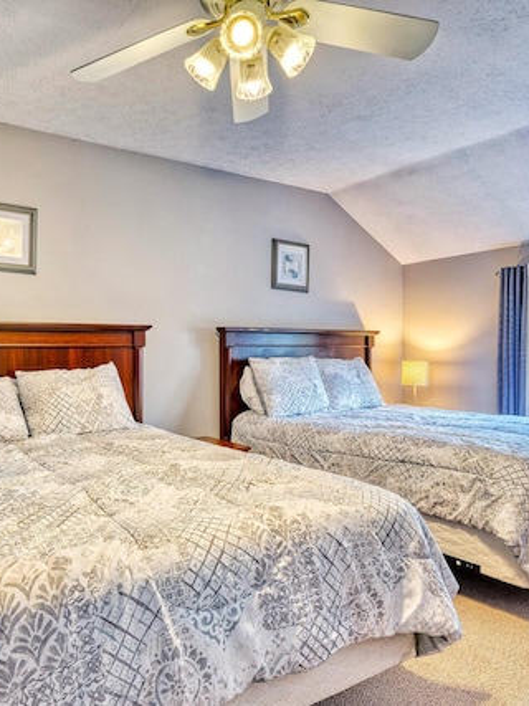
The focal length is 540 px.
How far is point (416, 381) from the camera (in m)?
4.848
